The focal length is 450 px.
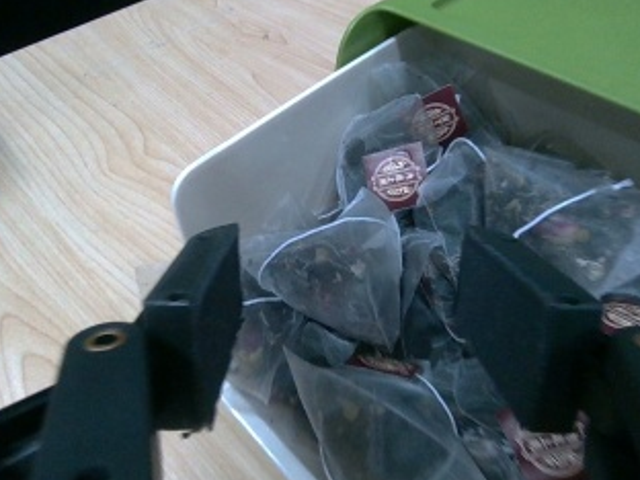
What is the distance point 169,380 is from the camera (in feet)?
0.231

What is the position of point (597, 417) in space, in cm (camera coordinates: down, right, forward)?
(2.7, 4.2, 6.9)

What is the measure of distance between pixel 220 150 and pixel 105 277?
0.144m

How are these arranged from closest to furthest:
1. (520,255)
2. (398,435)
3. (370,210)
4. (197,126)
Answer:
(520,255) < (398,435) < (370,210) < (197,126)

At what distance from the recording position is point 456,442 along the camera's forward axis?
0.115 meters

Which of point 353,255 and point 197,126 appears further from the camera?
point 197,126

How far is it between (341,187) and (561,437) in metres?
0.098

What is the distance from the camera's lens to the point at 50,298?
0.733 feet

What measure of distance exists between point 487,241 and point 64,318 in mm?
208

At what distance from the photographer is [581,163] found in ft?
0.531

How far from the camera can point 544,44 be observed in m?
0.136

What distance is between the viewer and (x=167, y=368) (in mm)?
70

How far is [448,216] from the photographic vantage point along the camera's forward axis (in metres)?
0.141

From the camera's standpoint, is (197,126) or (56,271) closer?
(56,271)

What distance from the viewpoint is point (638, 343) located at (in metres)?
0.066

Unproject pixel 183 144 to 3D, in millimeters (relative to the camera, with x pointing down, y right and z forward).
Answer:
(-64, -92, 297)

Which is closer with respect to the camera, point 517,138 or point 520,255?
point 520,255

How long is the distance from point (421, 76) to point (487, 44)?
31 mm

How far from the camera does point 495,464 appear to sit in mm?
108

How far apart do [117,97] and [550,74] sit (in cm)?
30.7

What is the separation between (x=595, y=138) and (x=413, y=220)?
0.070 m

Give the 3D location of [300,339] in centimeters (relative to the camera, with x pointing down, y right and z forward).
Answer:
(2.9, -0.6, 13.2)

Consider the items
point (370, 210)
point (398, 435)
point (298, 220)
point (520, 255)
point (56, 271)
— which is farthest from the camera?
point (56, 271)
